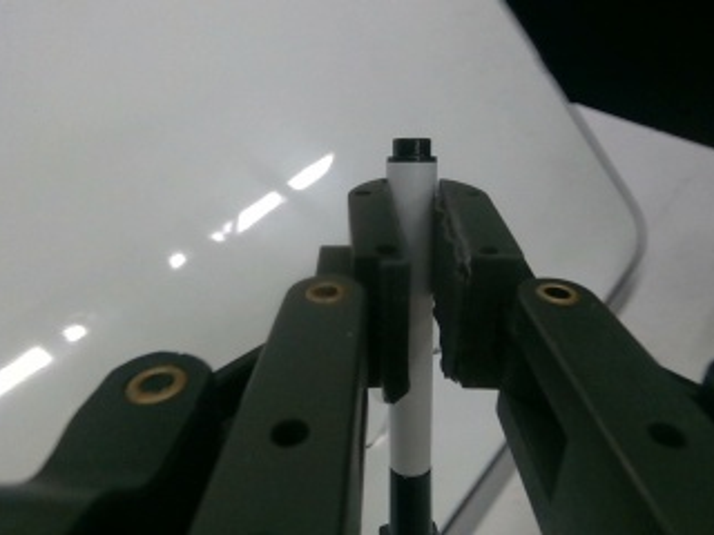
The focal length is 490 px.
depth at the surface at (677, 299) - 12.9 inches
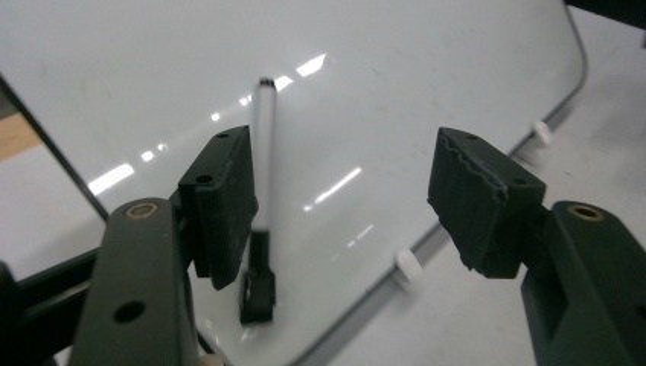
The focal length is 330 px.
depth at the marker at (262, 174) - 6.6 inches
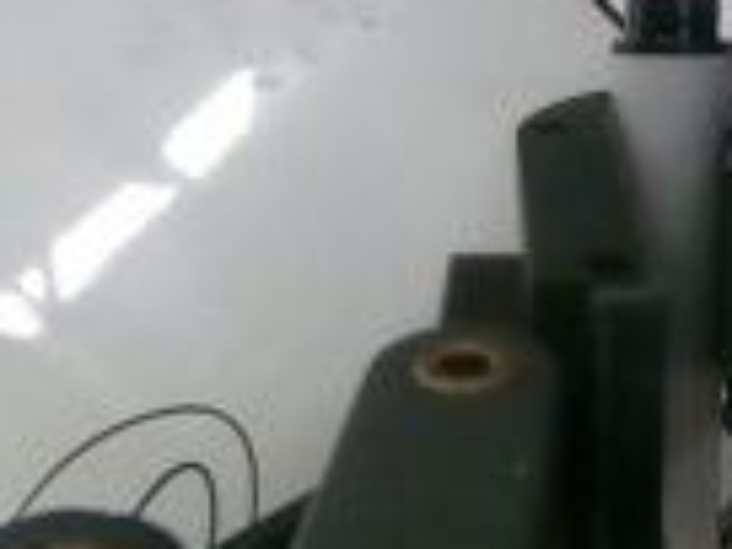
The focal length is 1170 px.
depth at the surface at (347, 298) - 8.9 inches
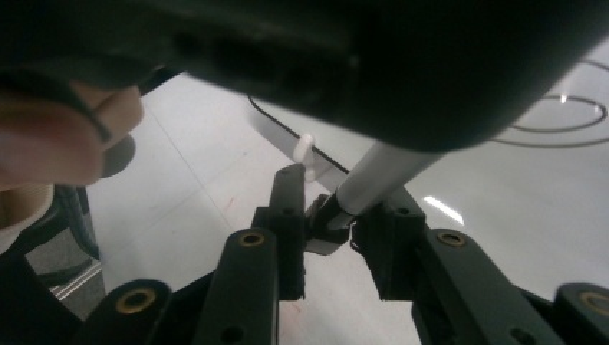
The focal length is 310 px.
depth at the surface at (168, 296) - 2.7 inches
